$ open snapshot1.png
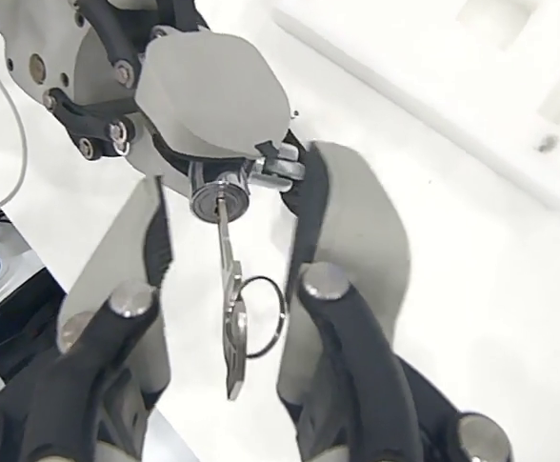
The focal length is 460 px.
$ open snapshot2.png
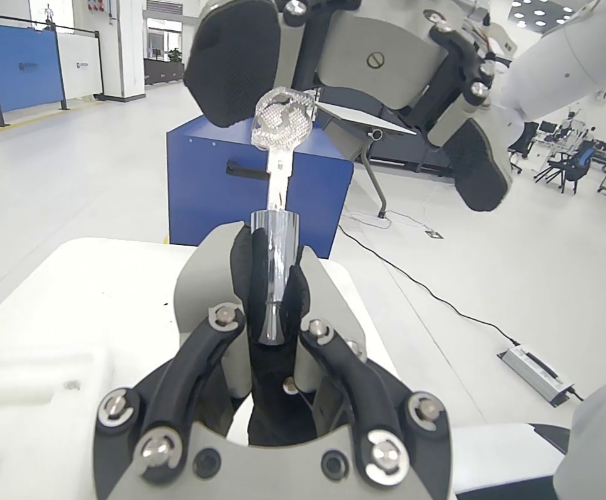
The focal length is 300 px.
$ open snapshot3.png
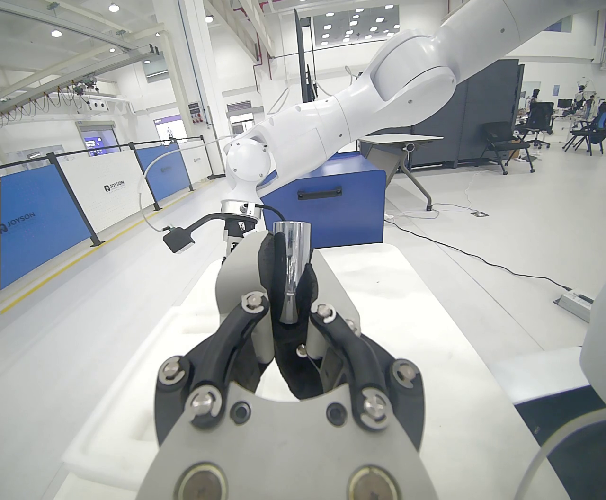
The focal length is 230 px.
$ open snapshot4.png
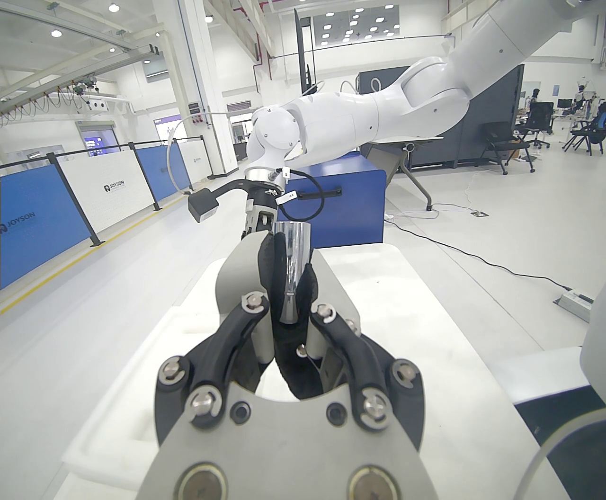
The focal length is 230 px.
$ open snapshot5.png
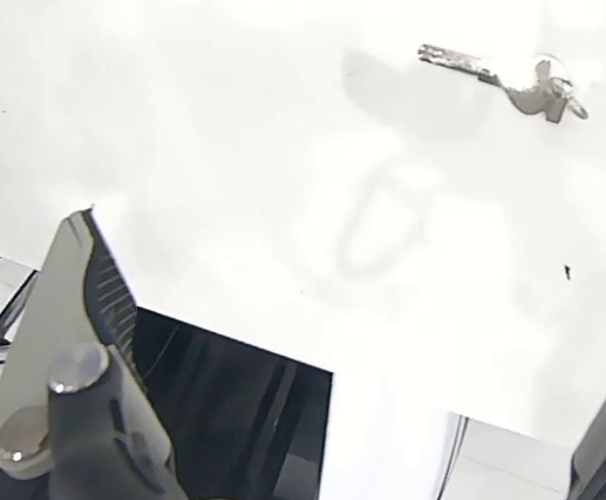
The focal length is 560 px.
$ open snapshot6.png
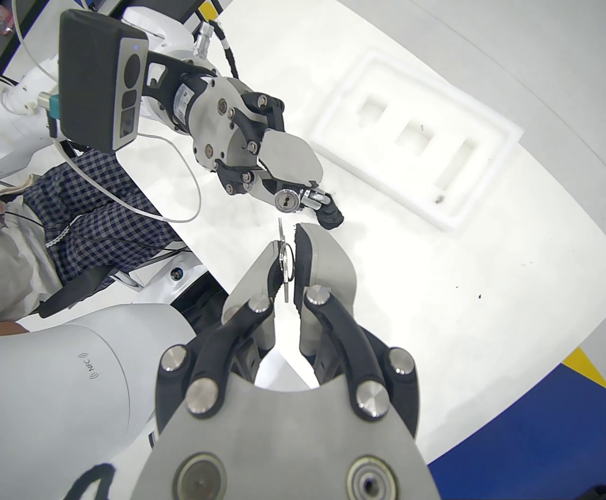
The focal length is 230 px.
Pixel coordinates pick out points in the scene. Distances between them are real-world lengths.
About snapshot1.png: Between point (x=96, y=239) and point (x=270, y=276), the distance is 18.1 cm.
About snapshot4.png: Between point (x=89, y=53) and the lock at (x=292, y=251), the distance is 723.8 cm.
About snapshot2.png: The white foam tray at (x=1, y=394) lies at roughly 26.6 cm from the camera.
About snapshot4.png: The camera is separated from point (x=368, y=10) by 528.2 cm.
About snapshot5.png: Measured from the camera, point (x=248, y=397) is 82.8 cm away.
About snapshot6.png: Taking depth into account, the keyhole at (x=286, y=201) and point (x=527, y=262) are 48.5 cm apart.
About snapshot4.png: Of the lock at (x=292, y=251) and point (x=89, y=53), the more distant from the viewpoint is point (x=89, y=53).
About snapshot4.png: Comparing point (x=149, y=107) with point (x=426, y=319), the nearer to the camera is point (x=426, y=319).
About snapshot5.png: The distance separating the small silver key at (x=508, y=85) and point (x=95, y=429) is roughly 19.6 cm.
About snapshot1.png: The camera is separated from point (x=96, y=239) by 45.1 cm.
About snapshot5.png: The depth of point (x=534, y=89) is 21.3 cm.
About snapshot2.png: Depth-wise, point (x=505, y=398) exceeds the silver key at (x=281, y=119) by 112.1 cm.
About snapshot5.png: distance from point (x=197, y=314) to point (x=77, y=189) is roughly 10.1 cm
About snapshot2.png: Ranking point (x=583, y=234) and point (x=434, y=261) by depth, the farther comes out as point (x=583, y=234).
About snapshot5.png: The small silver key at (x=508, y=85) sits 21.7 cm from the camera.
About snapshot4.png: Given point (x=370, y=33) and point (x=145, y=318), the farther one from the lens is point (x=370, y=33).
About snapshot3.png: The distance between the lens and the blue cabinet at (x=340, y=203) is 73.4 cm.
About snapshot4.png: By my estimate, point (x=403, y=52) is 568.9 cm from the camera.
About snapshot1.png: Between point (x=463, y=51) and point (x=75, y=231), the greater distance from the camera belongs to point (x=75, y=231).
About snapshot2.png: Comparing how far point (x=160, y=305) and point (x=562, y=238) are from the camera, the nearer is point (x=160, y=305).
